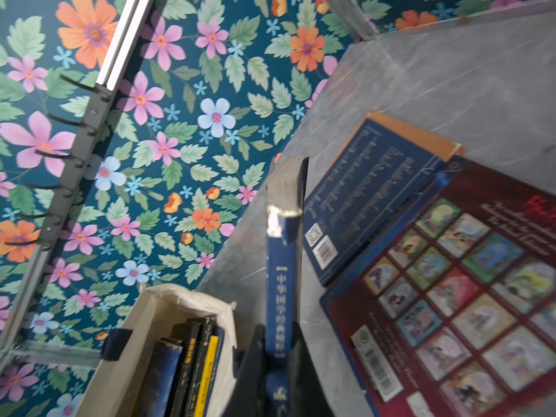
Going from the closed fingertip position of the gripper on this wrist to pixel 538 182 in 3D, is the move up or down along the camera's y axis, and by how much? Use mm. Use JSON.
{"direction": "up", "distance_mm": 68}

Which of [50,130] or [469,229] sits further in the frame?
[50,130]

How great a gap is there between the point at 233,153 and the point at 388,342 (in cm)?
50.5

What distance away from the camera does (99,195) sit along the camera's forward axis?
56.9cm

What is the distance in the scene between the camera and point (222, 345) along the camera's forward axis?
40.9 cm

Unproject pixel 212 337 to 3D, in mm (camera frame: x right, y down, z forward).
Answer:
(-117, 213, 415)

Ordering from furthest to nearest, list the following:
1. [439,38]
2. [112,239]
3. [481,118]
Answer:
1. [112,239]
2. [439,38]
3. [481,118]

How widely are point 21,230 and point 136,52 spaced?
1.607ft

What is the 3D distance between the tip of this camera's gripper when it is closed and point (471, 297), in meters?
0.168

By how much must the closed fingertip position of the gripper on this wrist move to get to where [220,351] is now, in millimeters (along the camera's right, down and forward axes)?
(-99, 182, 312)

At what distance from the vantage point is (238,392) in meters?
0.065

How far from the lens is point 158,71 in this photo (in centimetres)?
48.0

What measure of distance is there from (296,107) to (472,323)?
0.524 m

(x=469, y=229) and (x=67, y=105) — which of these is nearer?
(x=469, y=229)

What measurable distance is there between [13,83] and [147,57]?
249mm

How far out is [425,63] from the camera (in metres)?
0.334

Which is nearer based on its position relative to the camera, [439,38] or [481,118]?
[481,118]

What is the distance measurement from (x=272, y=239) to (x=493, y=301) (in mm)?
191

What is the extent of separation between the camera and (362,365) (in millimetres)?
224

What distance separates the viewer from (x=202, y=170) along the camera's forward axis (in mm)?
602

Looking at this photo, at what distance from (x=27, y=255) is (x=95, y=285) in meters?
0.173

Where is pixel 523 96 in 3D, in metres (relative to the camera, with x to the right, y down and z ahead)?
(0.228, -0.098, 0.222)

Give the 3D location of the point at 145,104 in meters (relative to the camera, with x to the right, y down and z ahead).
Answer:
(-0.295, -0.216, 0.503)

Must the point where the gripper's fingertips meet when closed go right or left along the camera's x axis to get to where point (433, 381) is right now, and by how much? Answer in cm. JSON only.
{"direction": "right", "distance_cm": 11.7}

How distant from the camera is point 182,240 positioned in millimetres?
683

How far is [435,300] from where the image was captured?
0.197 meters

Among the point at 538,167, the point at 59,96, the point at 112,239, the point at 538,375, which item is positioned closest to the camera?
the point at 538,375
